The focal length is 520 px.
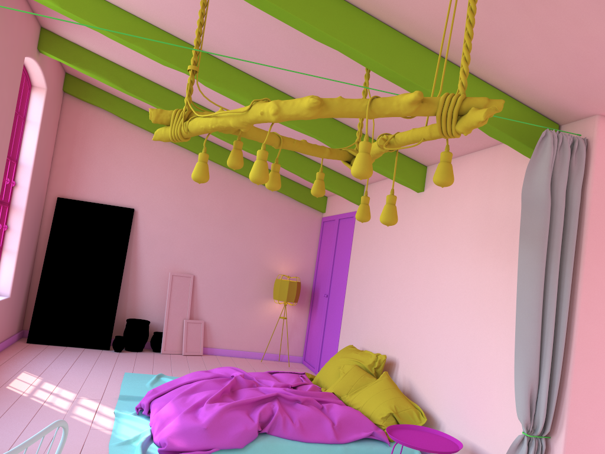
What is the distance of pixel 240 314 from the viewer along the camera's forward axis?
29.1 ft

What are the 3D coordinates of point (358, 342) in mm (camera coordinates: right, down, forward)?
(738, 1431, 6852)

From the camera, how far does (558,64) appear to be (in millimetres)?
3178

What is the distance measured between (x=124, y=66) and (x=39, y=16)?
3.46 feet

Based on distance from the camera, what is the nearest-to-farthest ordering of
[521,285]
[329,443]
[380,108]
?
[380,108]
[521,285]
[329,443]

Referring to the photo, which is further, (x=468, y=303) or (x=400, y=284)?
(x=400, y=284)

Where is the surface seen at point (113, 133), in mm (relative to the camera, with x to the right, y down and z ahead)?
(-3035, -1593, 8423)

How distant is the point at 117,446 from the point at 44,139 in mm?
4987

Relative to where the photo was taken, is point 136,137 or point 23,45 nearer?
point 23,45

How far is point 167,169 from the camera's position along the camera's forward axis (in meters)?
8.63

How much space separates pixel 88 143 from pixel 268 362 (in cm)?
459

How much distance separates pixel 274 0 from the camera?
3.29 meters

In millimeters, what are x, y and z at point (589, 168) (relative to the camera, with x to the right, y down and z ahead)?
(1924, -435, 3515)

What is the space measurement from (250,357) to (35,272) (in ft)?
12.0

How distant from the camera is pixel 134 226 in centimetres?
847

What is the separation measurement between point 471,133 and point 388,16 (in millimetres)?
1563

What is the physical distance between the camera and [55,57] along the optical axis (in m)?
6.51

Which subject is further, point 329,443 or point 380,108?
point 329,443

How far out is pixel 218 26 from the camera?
14.8 ft

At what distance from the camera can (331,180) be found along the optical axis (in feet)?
24.3

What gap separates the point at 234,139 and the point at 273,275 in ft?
9.34

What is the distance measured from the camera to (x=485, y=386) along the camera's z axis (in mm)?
4212

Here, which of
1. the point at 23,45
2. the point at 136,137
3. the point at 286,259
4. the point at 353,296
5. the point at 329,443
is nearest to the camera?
the point at 329,443
